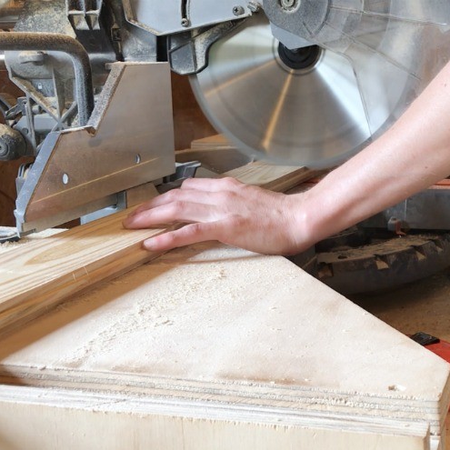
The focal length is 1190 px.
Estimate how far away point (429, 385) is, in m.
0.845
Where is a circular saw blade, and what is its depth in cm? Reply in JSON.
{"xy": [280, 100], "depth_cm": 143.8}
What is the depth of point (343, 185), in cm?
113.6
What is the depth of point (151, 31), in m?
1.378
